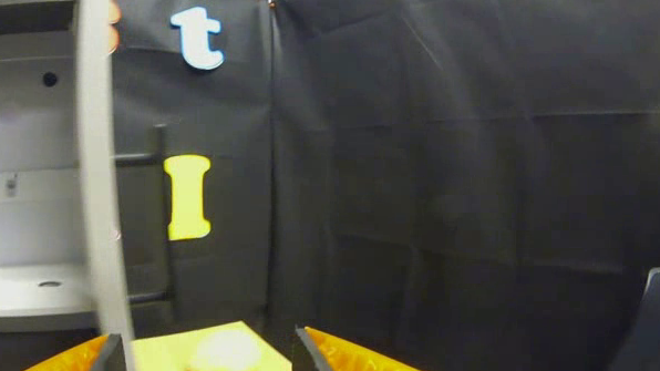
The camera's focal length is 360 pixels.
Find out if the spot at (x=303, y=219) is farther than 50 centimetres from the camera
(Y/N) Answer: Y
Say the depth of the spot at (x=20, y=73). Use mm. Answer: Approximately 477 millimetres.
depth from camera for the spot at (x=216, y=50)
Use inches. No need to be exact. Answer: Roughly 41 inches.
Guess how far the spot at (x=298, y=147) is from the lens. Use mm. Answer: Around 1158 millimetres.
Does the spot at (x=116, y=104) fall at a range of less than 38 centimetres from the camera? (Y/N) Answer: N
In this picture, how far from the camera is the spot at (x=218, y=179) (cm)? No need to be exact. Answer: 105 centimetres from the camera.
